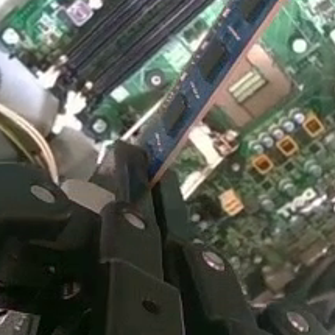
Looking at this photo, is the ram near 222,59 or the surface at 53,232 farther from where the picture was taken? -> the ram near 222,59
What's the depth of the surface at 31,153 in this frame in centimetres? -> 36.9 centimeters
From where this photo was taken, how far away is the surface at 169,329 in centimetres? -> 8.7 centimeters
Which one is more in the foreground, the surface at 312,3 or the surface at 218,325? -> the surface at 218,325
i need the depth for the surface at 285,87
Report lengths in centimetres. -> 36.4 centimeters
